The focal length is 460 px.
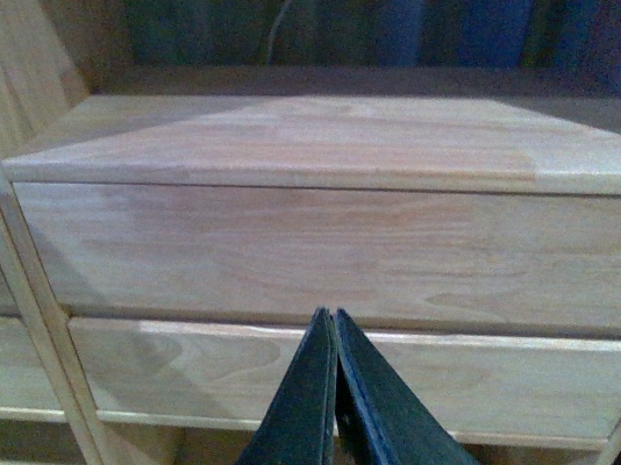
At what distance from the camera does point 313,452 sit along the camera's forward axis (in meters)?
0.062

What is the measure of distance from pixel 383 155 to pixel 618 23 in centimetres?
34.9

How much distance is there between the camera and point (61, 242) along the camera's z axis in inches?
15.42

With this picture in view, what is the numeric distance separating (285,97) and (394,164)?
0.634 feet

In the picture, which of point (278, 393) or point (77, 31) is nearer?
point (278, 393)

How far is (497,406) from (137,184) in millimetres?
419

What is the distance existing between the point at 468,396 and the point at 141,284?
1.137ft

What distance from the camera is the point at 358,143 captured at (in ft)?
1.247

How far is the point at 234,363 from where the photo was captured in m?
0.473

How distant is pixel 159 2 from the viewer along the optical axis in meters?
0.653

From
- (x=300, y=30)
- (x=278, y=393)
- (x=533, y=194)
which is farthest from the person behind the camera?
(x=300, y=30)

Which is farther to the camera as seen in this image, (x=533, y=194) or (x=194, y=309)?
(x=194, y=309)

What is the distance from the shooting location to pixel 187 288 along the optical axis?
419mm

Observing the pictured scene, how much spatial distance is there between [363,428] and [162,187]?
1.042 ft

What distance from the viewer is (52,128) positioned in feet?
1.330

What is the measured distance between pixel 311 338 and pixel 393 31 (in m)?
0.676

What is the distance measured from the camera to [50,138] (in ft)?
1.264

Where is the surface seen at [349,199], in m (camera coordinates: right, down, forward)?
(0.030, -0.026, 0.357)

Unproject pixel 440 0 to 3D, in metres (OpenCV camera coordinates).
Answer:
(0.182, -0.326, 0.646)

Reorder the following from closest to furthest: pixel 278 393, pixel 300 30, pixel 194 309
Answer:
pixel 278 393 → pixel 194 309 → pixel 300 30

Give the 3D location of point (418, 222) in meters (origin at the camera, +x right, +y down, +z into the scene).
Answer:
(0.084, -0.008, 0.367)

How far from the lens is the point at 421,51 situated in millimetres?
689

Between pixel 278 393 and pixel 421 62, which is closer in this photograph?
pixel 278 393
